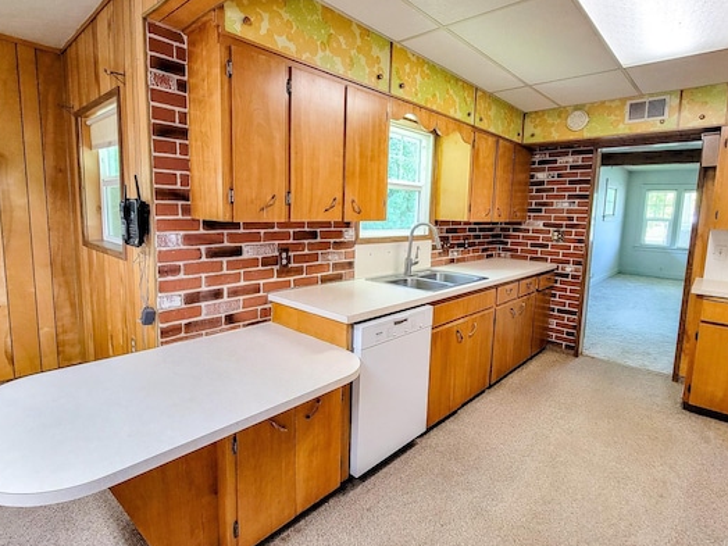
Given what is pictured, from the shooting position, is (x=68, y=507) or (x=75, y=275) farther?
(x=75, y=275)

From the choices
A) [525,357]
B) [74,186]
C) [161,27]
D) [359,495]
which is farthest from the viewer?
[525,357]

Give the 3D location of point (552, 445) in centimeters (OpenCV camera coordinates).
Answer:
(117, 106, 236)

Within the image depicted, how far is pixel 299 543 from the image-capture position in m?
1.67

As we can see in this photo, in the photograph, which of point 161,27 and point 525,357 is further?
point 525,357

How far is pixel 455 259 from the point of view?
140 inches

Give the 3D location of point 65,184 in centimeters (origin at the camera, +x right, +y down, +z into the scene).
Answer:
(-228, -69, 299)

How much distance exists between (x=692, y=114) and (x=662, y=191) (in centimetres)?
654

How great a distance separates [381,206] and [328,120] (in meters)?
0.61

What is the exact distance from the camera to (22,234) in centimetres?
286

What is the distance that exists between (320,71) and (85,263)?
87.4 inches

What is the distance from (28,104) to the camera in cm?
276

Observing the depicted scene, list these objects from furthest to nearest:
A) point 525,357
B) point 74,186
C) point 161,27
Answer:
1. point 525,357
2. point 74,186
3. point 161,27

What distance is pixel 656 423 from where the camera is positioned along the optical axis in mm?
2623

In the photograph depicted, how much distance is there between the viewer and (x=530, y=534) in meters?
1.73

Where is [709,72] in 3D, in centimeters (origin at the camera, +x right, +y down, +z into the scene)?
(239, -139, 246)

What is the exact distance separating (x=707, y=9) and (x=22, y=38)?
412 centimetres

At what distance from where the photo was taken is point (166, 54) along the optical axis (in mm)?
1655

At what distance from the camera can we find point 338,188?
2081 mm

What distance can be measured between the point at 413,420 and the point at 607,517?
3.35ft

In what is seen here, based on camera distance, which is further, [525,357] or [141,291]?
[525,357]

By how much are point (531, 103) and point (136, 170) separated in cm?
324

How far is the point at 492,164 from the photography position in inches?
132
